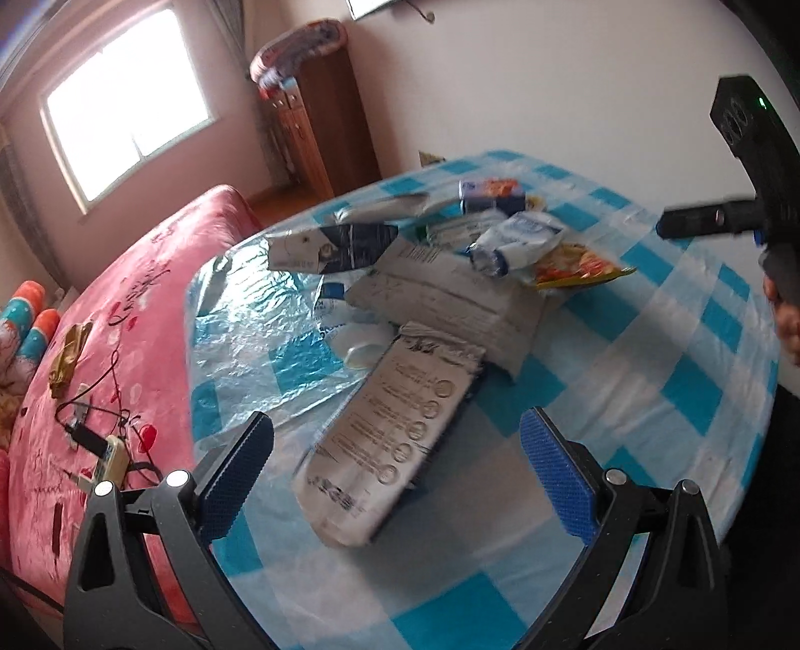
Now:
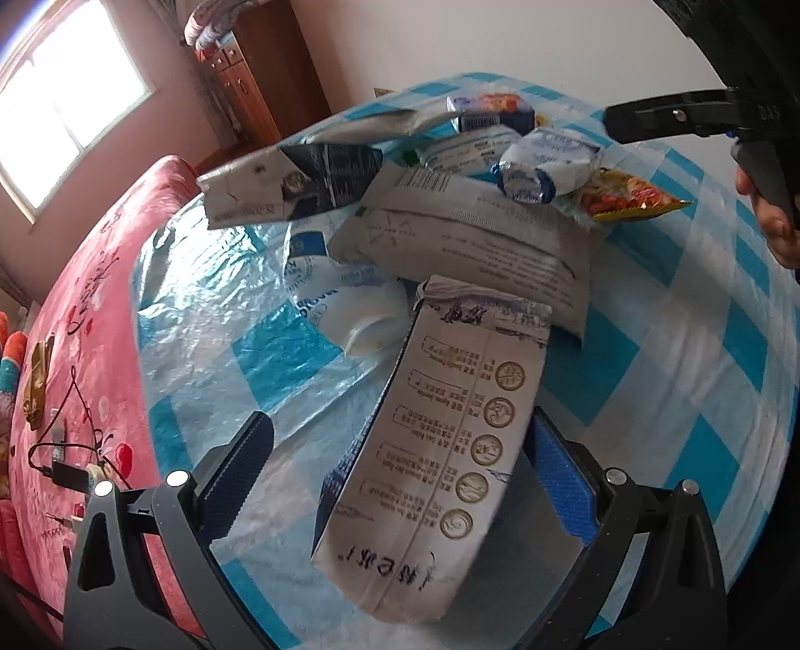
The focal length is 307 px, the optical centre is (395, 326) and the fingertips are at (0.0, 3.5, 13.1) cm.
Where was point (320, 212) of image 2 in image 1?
[343, 270]
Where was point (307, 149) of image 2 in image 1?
[338, 229]
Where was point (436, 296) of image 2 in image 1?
[406, 333]
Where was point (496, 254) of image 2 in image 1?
[454, 310]
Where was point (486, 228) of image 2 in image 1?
[451, 292]
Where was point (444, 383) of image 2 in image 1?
[400, 385]
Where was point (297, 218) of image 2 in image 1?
[327, 273]
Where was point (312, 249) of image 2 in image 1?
[335, 294]
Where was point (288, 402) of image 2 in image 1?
[301, 394]
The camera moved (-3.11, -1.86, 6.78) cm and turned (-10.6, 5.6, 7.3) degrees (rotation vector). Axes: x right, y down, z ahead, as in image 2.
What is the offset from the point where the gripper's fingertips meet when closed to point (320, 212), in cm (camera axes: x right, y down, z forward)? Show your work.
In image 1: (343, 270)
Lens distortion: too large to triangulate
Depth ~ 13.4 cm
Right of the camera ~ -3.5 cm
Down from the camera ~ -5.4 cm
Offset = (right, down, depth) - fingertips = (-3.5, -5.4, 13.4) - (0.0, 3.5, 13.1) = (-3.5, -8.9, 0.3) cm
Would the fingertips close on that exact spot? no
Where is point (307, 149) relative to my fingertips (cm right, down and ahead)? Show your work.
In image 1: (338, 229)
Lens distortion: too large to triangulate
Depth ~ 11.4 cm
Right of the camera ~ -3.8 cm
Down from the camera ~ -7.7 cm
Offset = (right, down, depth) - fingertips = (-3.8, -7.7, 11.4) - (0.0, 3.5, 13.1) = (-3.8, -11.2, -1.7) cm
Would the fingertips close on that exact spot? no
